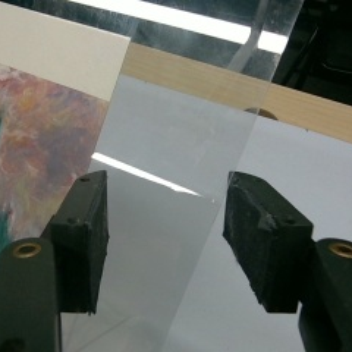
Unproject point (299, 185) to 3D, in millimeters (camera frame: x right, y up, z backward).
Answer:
(121, -9, -330)

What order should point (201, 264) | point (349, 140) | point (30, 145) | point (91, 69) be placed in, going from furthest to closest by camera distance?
point (349, 140), point (201, 264), point (30, 145), point (91, 69)

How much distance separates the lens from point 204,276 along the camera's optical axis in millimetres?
268

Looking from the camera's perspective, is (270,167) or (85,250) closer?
(85,250)

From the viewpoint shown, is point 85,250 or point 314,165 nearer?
point 85,250

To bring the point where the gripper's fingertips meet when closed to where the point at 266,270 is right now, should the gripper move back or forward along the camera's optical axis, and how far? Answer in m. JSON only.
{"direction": "back", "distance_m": 0.035}

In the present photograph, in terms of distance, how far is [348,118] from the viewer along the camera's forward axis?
427 mm

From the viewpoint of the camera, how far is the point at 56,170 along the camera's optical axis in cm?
12.3

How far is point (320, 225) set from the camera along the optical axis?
30.7 centimetres

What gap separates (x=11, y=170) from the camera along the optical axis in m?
0.137

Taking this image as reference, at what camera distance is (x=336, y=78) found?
3.044 feet

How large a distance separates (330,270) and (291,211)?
0.018 meters

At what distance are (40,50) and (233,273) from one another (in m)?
0.223

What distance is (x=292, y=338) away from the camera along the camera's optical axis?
0.248 metres

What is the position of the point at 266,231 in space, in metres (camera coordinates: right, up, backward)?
(0.021, -0.013, -0.077)

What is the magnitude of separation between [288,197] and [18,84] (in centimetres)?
26.5

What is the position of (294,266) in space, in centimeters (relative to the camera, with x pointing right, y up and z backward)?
(2.7, -2.1, -7.6)

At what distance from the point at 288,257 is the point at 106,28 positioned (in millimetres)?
90

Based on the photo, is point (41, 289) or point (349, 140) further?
point (349, 140)

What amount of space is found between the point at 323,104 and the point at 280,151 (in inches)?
5.33

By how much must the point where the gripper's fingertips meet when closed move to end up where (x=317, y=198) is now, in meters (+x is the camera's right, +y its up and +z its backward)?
(0.139, -0.015, -0.210)

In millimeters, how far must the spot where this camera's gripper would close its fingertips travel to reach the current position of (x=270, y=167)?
248

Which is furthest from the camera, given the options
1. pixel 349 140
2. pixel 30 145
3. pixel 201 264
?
pixel 349 140

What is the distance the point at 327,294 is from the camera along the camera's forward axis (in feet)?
0.205

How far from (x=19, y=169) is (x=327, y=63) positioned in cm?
95.4

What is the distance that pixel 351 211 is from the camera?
0.318 m

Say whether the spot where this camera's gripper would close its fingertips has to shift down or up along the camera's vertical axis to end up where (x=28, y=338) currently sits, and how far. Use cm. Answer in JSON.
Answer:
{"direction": "down", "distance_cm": 1.7}
